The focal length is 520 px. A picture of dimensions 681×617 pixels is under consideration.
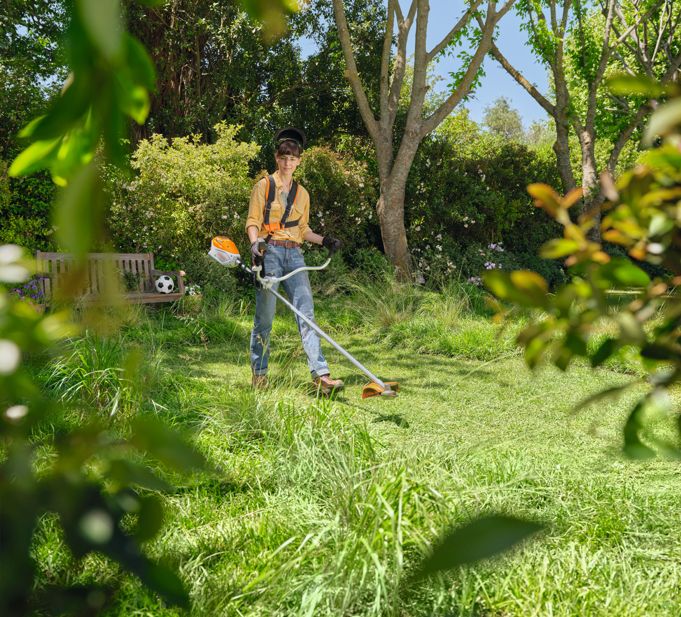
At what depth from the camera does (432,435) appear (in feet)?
10.1

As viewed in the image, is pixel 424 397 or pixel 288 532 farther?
pixel 424 397

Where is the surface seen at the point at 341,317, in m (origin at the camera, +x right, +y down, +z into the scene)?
(0.02, 0.11, 6.74)

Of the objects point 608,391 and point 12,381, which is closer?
point 12,381

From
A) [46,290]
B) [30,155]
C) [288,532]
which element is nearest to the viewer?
[30,155]

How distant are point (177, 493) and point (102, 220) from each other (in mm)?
2288

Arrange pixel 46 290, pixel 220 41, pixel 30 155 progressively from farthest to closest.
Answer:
1. pixel 220 41
2. pixel 46 290
3. pixel 30 155

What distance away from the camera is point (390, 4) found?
28.6 feet

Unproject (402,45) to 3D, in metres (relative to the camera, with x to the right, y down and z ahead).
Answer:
(1.04, -4.45, 8.84)

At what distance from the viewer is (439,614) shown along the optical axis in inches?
61.6

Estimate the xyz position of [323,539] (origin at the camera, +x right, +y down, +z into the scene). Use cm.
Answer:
(-6, 82, 186)

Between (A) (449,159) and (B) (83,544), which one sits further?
(A) (449,159)

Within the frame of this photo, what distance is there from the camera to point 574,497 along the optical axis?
2229 mm

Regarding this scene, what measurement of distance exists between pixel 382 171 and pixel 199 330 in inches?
189

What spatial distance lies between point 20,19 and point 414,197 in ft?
24.9

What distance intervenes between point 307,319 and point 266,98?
871 cm

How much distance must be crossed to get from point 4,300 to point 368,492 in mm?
1810

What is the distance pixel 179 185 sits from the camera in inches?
314

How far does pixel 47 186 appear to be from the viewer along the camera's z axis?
7750mm

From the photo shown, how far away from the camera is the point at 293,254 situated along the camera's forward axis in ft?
14.5

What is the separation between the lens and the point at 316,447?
239cm

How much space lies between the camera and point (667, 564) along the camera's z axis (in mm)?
1792

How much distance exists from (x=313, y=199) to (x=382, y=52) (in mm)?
3227
